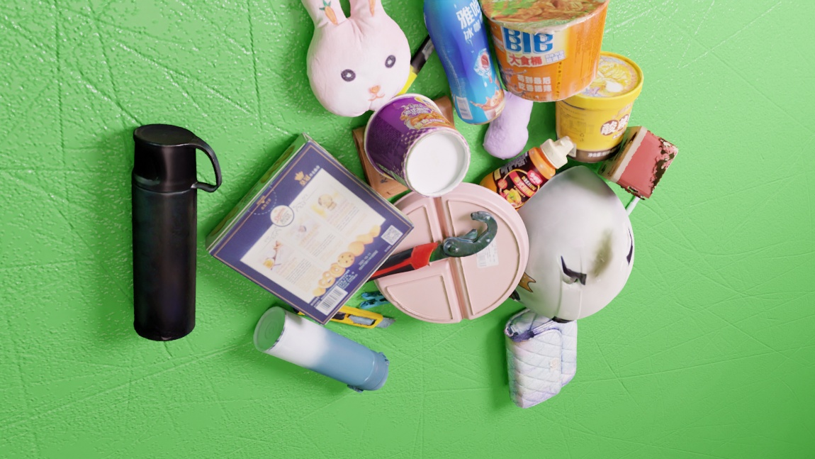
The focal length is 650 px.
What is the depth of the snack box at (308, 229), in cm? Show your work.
Endpoints: (356, 176), (262, 287)
Physical size ≈ 18.0 cm
Size in the image = √((356 - 262)² + (287 - 176)²) = 145 px
Distance from the camera = focal length × physical size / size in the image = 650 × 18.0 / 145 = 80.7 cm
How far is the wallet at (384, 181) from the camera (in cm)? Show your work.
Endpoints: (355, 151), (452, 114)
Physical size ≈ 13.3 cm
Size in the image = √((452 - 355)² + (151 - 114)²) = 104 px
Distance from the camera = focal length × physical size / size in the image = 650 × 13.3 / 104 = 83.1 cm
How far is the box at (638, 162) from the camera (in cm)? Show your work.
Endpoints: (655, 135), (622, 188)
Physical size ≈ 9.1 cm
Size in the image = √((655 - 622)² + (188 - 135)²) = 62 px
Distance from the camera = focal length × physical size / size in the image = 650 × 9.1 / 62 = 95.4 cm
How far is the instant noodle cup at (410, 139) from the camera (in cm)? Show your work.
Endpoints: (382, 106), (452, 190)
Physical size ≈ 12.9 cm
Size in the image = √((452 - 382)² + (190 - 106)²) = 109 px
Distance from the camera = focal length × physical size / size in the image = 650 × 12.9 / 109 = 76.9 cm
